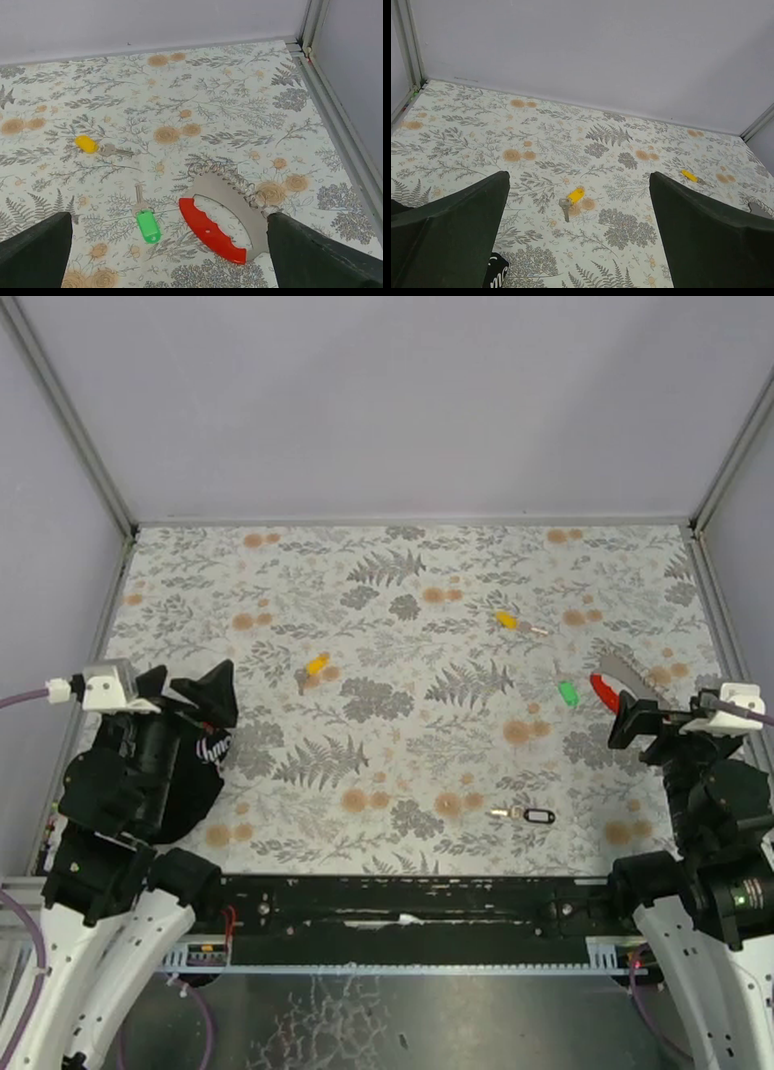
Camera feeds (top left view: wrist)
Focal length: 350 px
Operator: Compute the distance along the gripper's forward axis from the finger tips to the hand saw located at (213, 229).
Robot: 14.3 cm
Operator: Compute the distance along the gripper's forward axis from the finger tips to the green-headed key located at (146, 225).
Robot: 15.3 cm
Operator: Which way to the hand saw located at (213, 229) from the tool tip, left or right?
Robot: right
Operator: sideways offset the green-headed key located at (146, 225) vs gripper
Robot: left by 3.0 cm
